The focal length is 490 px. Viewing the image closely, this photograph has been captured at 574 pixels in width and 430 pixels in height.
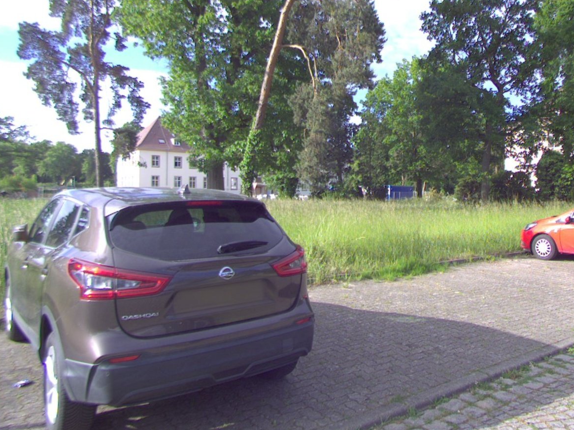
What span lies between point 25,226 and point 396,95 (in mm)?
57864

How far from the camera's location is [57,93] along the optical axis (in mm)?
43830

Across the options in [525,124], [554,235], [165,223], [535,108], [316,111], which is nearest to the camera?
[165,223]

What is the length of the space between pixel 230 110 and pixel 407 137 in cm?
3298

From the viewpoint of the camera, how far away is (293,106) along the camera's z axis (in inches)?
1078

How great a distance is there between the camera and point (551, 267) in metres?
9.53

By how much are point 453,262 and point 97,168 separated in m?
38.0

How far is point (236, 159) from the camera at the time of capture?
3053 centimetres

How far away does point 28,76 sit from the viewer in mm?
42624

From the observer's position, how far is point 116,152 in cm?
4282

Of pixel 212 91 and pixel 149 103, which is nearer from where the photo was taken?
pixel 212 91

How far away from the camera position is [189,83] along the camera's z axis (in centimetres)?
2937

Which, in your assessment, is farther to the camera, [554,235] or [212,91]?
[212,91]

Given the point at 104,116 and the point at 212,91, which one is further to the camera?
the point at 104,116

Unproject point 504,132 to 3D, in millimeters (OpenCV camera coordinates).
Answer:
(15721, -5754, 33498)

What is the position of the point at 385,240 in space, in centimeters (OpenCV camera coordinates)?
(207, 52, 1017)

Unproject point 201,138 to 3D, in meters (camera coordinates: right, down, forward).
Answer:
(-5.25, -4.64, 31.25)

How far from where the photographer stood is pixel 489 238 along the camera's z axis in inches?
463

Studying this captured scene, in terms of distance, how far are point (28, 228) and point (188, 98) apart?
27095mm

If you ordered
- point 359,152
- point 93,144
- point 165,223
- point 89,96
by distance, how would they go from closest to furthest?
1. point 165,223
2. point 93,144
3. point 89,96
4. point 359,152

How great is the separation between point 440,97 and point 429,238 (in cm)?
2389

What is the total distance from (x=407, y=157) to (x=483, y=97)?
76.9 feet

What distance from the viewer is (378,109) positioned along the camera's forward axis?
55363mm
